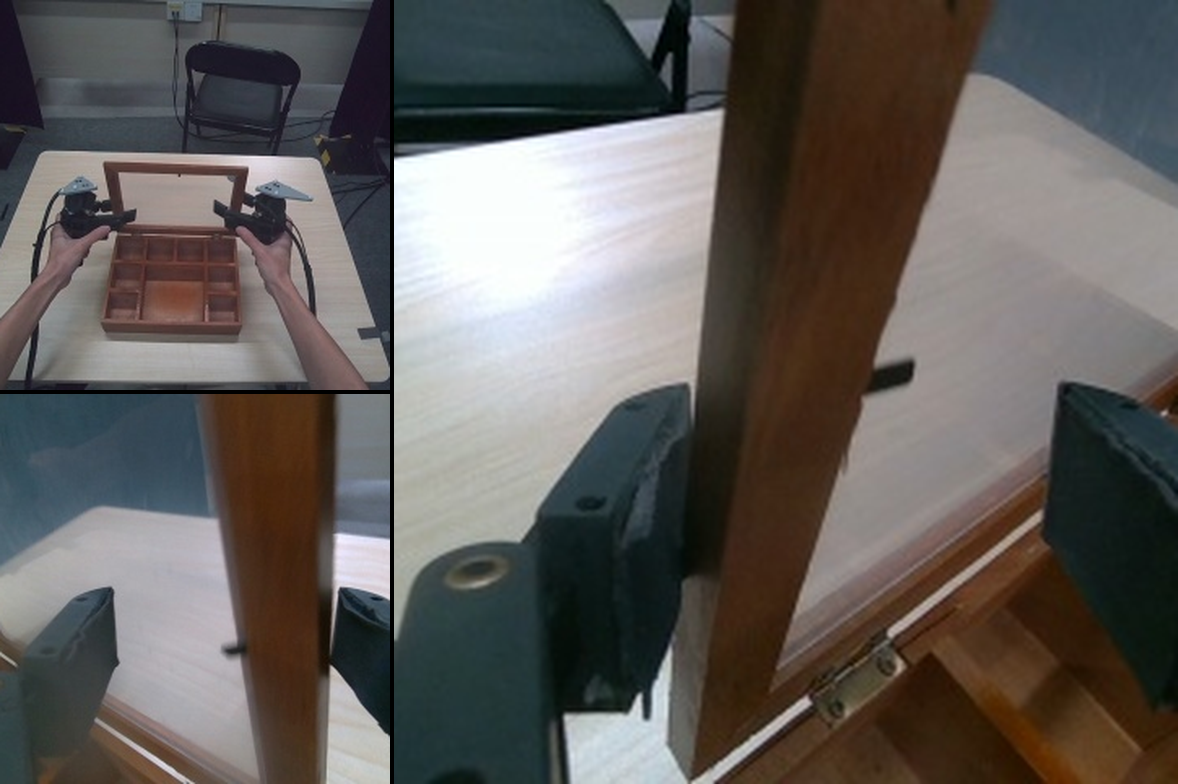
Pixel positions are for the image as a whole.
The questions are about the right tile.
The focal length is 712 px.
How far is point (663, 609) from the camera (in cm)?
8.3
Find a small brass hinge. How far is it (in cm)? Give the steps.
Pixel: (856, 677)
Edges: (815, 713), (895, 650)
Size in the image = sqrt((895 - 815)^2 + (713 - 650)^2) = 102 px
Physical size ≈ 2.4 cm
Depth = focal length * physical size / size in the image = 712 * 2.4 / 102 = 16.8 cm
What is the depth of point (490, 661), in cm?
5.4
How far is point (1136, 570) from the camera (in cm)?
7.5
